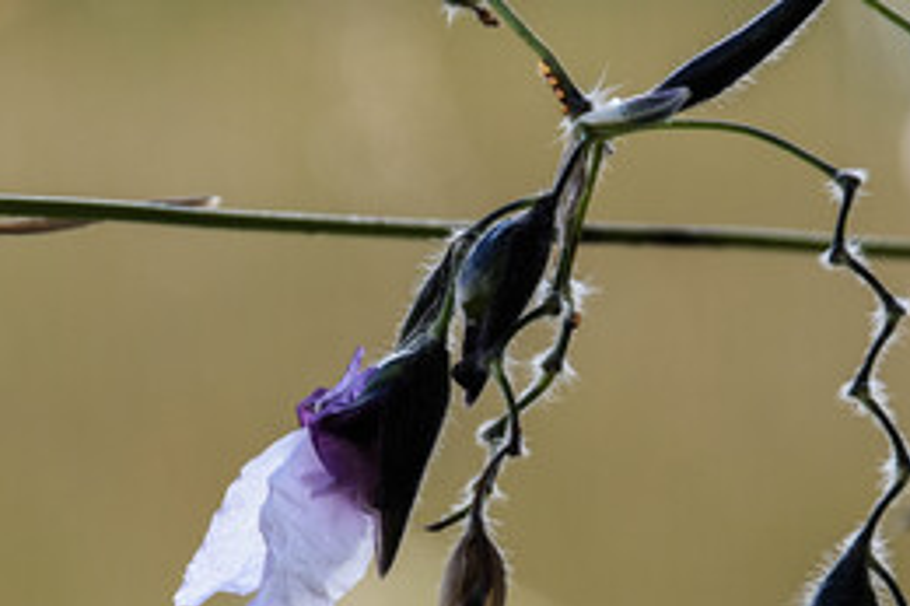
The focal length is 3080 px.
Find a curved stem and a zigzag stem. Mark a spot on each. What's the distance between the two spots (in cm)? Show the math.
Curved stem: pixel (736, 131), depth ~ 17.1 cm
Zigzag stem: pixel (859, 271), depth ~ 18.0 cm
Gap across the image ~ 1.1 cm
Depth gap = 18.0 - 17.1 = 0.9 cm
Total distance = sqrt(gap across the image**2 + depth gap**2) = sqrt(1.1**2 + 0.9**2) = 1.4 cm
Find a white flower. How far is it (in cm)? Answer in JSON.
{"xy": [281, 544], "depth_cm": 17.3}
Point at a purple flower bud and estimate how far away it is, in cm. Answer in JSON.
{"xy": [383, 432], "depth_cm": 17.1}
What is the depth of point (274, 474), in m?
0.173
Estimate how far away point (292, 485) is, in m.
0.174
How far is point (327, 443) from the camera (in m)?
0.173
